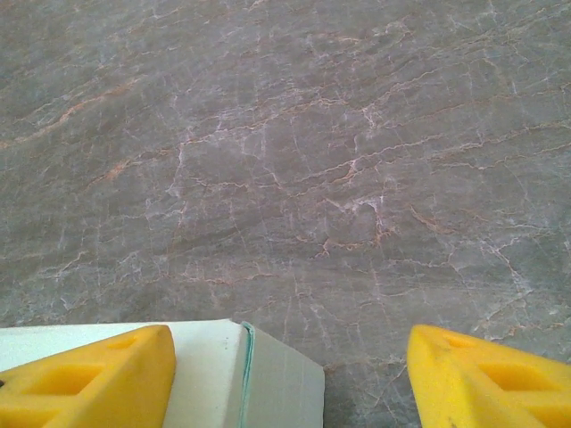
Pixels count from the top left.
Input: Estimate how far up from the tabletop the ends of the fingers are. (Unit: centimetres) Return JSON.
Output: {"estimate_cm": 10.1}
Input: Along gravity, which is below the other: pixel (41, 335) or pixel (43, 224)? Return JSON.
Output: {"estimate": "pixel (43, 224)"}
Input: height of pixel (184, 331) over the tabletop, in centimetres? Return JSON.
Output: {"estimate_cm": 10.3}
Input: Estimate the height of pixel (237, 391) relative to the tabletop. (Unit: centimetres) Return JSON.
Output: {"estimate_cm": 10.2}
